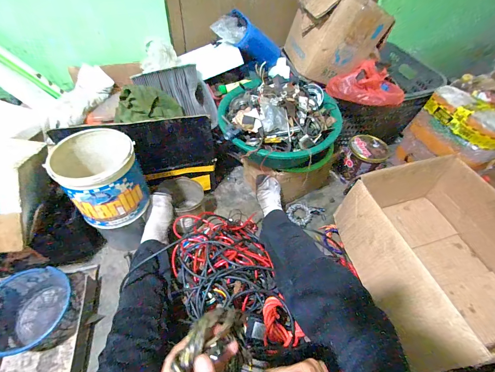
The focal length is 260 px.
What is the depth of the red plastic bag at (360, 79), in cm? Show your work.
Opposite edges: (325, 91), (403, 91)
Physical size: about 24.3 cm
Apparent size = 403 - 325 = 78 px
Distance = focal length * physical size / apparent size = 260 * 24.3 / 78 = 81.0 cm
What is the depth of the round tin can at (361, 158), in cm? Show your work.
Opposite edges: (340, 178), (382, 140)
Physical size: about 22.1 cm
Apparent size = sqrt((382 - 340)^2 + (178 - 140)^2) = 57 px
Distance = focal length * physical size / apparent size = 260 * 22.1 / 57 = 100.8 cm
